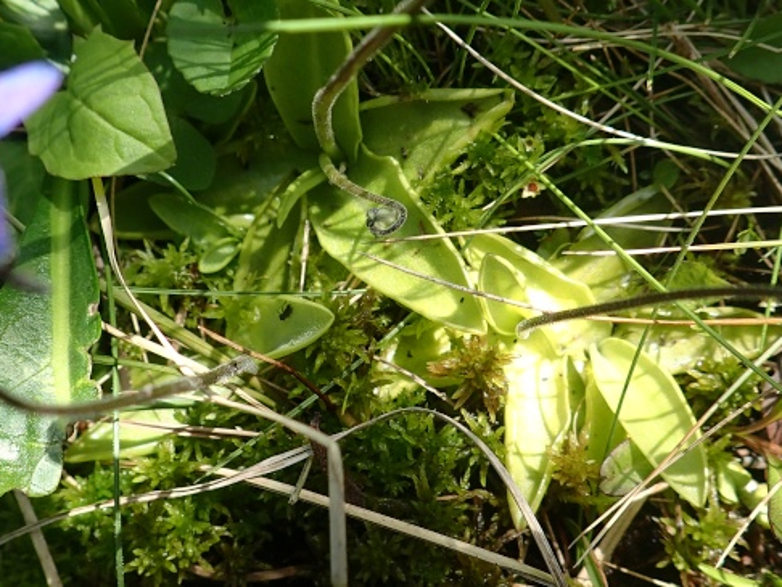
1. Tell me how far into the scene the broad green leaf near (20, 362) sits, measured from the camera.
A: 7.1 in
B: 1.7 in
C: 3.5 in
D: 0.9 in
A: 7.1 in
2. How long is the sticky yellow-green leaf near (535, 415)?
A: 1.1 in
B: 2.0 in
A: 1.1 in
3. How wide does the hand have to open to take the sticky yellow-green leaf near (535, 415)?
0.4 in
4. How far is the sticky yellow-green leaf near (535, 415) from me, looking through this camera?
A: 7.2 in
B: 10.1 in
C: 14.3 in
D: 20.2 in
A: 7.2 in
